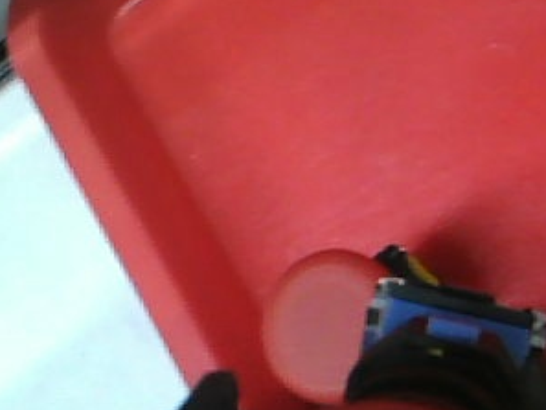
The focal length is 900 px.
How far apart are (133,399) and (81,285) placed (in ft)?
0.15

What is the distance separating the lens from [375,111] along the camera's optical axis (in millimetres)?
308

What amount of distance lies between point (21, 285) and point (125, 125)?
77 mm

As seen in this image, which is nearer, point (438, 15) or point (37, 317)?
point (438, 15)

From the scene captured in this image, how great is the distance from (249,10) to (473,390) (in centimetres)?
25.1

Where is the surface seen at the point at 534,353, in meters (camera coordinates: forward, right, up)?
(0.130, 0.038, -0.022)

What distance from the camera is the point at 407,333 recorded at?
0.12 meters

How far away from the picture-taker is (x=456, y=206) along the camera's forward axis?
0.957 feet

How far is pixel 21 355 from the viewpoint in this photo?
0.35m

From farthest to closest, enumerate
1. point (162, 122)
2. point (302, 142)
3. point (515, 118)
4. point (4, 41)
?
point (4, 41), point (162, 122), point (302, 142), point (515, 118)

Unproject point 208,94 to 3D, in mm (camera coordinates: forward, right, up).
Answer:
(335, -23, 40)

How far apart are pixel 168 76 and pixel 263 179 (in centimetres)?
5.6

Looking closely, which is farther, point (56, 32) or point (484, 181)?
point (56, 32)

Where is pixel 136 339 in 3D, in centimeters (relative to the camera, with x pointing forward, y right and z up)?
(33.7, -4.9, -4.9)

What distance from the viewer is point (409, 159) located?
300 mm

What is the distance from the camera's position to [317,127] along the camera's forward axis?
31.6 cm

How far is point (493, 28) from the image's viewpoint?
29.4cm

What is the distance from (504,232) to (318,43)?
9.5cm

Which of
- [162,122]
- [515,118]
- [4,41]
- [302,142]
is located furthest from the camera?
[4,41]

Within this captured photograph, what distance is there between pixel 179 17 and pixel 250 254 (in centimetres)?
9.4

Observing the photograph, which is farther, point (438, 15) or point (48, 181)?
point (48, 181)

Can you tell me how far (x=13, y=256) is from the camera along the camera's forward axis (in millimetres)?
361

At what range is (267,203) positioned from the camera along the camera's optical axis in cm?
32.1
